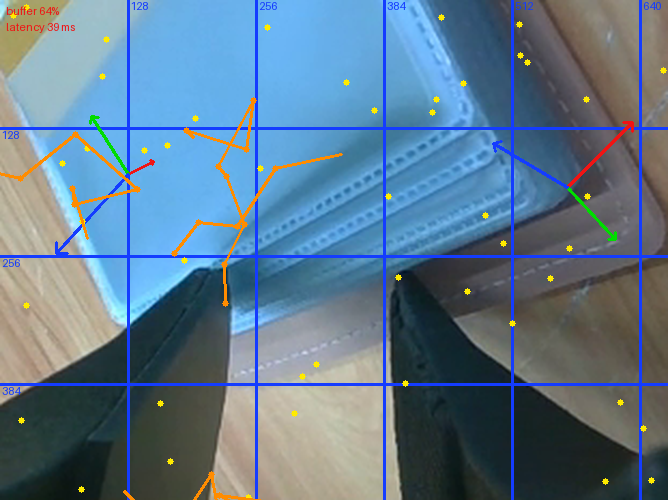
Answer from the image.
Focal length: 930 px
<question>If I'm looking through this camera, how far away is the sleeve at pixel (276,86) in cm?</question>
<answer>I'd say 12.6 cm.</answer>
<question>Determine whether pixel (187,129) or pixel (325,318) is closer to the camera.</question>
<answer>Pixel (187,129), I think.</answer>
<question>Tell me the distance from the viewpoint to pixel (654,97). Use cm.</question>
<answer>I'd say 11.4 cm.</answer>
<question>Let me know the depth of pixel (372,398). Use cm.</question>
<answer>Maybe 17.4 cm.</answer>
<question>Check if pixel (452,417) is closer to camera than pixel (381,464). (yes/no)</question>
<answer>yes</answer>
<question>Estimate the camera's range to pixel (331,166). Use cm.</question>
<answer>I'd estimate 12.4 cm.</answer>
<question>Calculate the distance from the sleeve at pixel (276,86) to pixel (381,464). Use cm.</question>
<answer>Roughly 8.6 cm in a straight line.</answer>
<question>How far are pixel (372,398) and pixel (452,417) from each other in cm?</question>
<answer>I'd say 8.7 cm.</answer>
